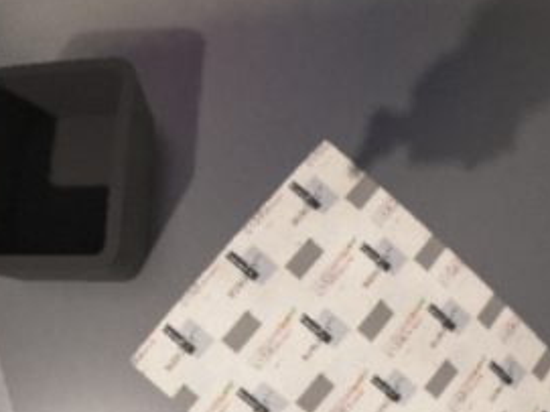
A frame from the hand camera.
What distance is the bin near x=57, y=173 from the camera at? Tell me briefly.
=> 34.0 cm, roughly.
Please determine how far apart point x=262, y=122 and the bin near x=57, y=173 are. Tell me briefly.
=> approx 15.5 cm
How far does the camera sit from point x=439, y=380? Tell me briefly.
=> The camera is 32.6 cm from point x=439, y=380.
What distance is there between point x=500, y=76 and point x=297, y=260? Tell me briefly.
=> 24.1 cm or so.
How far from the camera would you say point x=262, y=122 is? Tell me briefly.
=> Maybe 36.2 cm.
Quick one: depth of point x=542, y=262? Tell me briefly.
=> Close to 35.4 cm.
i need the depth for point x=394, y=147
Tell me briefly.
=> About 36.6 cm from the camera.
